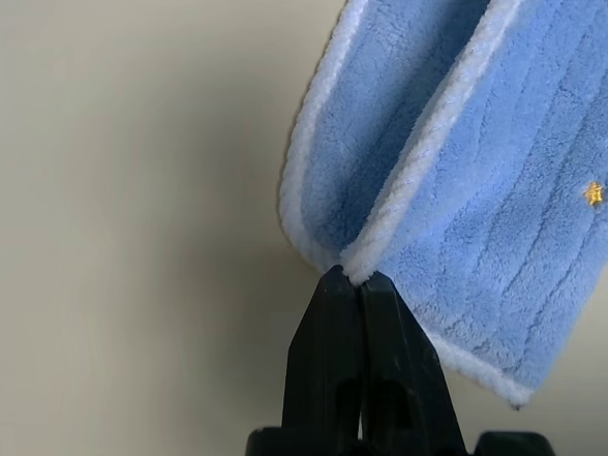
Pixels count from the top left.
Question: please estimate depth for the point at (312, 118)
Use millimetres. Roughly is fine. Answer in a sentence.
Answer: Measured from the camera, the point at (312, 118) is 156 mm away.

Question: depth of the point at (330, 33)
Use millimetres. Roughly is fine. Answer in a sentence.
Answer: In this image, the depth of the point at (330, 33) is roughly 157 mm.

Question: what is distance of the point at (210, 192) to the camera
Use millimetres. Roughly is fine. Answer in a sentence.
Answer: The point at (210, 192) sits 167 mm from the camera.

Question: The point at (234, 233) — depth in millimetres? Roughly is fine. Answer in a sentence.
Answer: The camera is separated from the point at (234, 233) by 167 mm.

